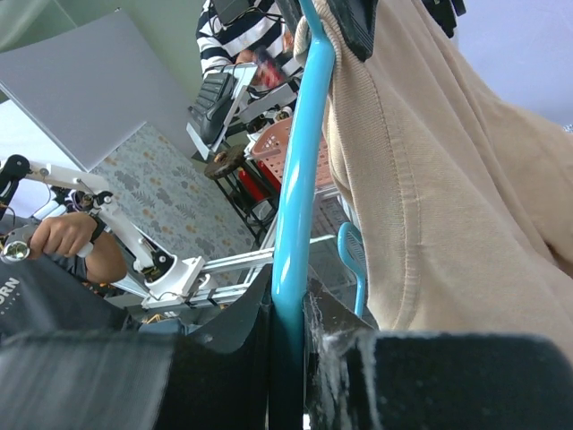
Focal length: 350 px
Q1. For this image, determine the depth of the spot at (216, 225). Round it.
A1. Approximately 244 cm.

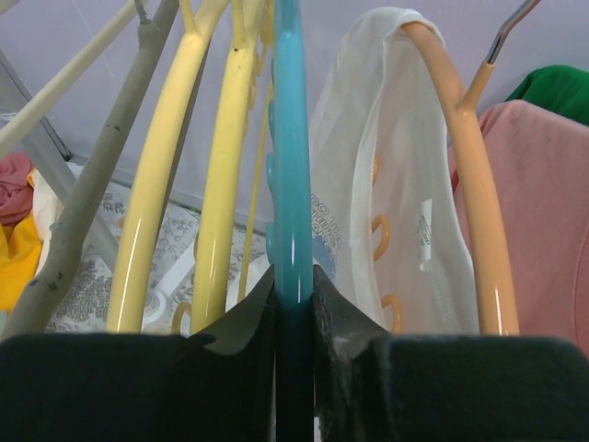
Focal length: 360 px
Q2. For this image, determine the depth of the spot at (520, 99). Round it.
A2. Approximately 30 cm.

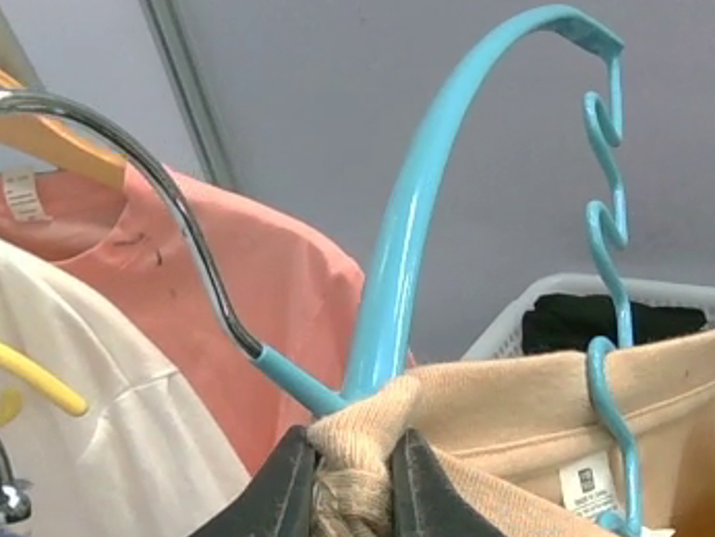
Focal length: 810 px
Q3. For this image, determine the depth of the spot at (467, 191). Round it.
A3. Approximately 86 cm.

